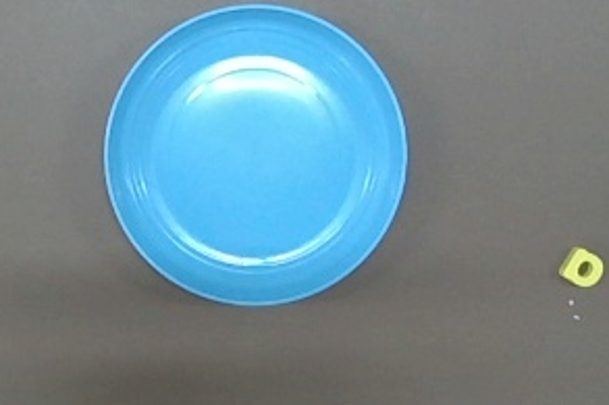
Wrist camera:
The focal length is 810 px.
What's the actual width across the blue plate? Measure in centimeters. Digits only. 19.7
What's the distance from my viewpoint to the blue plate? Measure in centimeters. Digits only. 54.4
